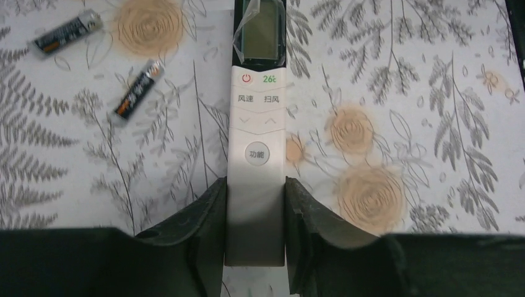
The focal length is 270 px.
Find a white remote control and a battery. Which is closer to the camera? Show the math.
White remote control: at (257, 108), depth: about 13.6 cm
Battery: at (79, 27), depth: about 15.7 cm
Depths: 13.6 < 15.7
Answer: white remote control
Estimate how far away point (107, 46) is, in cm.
16.4
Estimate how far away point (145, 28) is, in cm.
16.7
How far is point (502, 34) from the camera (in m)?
0.172
